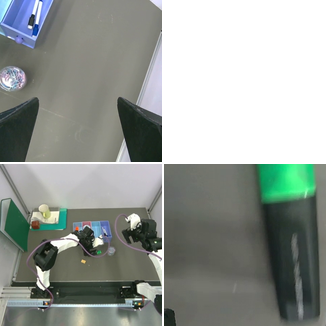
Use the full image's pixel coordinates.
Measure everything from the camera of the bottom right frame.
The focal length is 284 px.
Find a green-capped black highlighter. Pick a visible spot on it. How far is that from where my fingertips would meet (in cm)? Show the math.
Where the fingertips would meet: at (249, 315), depth: about 14.9 cm
Green-capped black highlighter: at (291, 235), depth: about 14.5 cm
Ahead = object depth - fingertip depth = 14.5 - 14.9 = -0.4 cm
Right of the fingertips: about 2.1 cm
Down from the fingertips: about -4.1 cm
Straight-line distance = sqrt(ahead^2 + right^2 + down^2) = sqrt((-0.4)^2 + 2.1^2 + (-4.1)^2) = 4.6 cm
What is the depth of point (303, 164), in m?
0.132
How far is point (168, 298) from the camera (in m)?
0.180
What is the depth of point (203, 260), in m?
0.169
